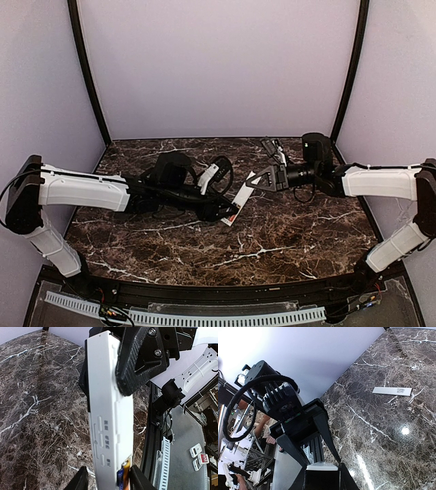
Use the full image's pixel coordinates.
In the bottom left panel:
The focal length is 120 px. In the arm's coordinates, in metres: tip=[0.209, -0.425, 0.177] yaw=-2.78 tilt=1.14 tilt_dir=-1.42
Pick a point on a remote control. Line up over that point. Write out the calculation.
Remote control: pixel (109, 412)
Spot straight below the gripper: (108, 470)
Error right in the picture ≈ -0.021 m
Error up in the picture ≈ 0.025 m
Picture right, in the arm's axes = (cos(yaw), sin(yaw)) = (cos(-2.78), sin(-2.78)) = (-0.935, -0.354)
Picture up, in the arm's axes = (-sin(yaw), cos(yaw)) = (0.354, -0.935)
Move = error right × picture right + error up × picture up = -0.021 × (-0.935, -0.354) + 0.025 × (0.354, -0.935) = (0.028, -0.016) m
Goal = tip + move = (0.209, -0.425) + (0.028, -0.016) = (0.237, -0.441) m
Distance to move = √(0.028² + (-0.016)²) = 0.032 m
Already lined up (within 0.02 m)? 0.032 ≥ 0.02, so no
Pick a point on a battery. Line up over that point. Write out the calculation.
Battery: pixel (125, 473)
Spot straight below the gripper: (108, 470)
Error right in the picture ≈ 0.008 m
Error up in the picture ≈ -0.004 m
Picture right, in the arm's axes = (cos(yaw), sin(yaw)) = (cos(-2.78), sin(-2.78)) = (-0.935, -0.354)
Picture up, in the arm's axes = (-sin(yaw), cos(yaw)) = (0.354, -0.935)
Move = error right × picture right + error up × picture up = 0.008 × (-0.935, -0.354) + (-0.004) × (0.354, -0.935) = (-0.009, 0.001) m
Goal = tip + move = (0.209, -0.425) + (-0.009, 0.001) = (0.200, -0.424) m
Distance to move = √((-0.009)² + 0.001²) = 0.009 m
Already lined up (within 0.02 m)? 0.009 < 0.02, so yes
